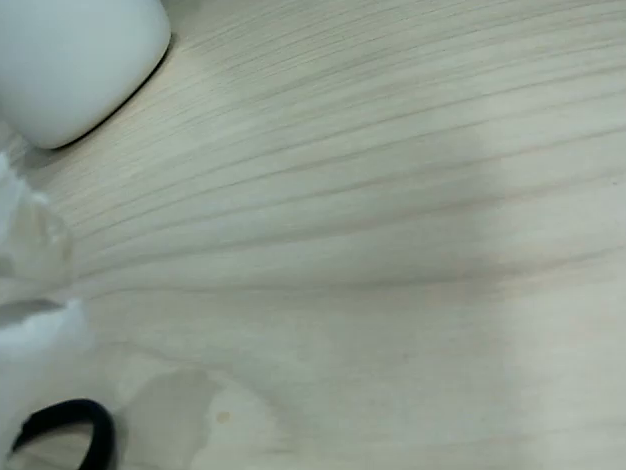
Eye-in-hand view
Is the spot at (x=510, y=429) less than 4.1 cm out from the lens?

No

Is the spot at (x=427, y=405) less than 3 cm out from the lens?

No

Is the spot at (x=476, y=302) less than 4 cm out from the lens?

No

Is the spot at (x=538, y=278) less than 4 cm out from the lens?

No

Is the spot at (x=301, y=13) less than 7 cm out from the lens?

No

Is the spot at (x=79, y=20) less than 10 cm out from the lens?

No

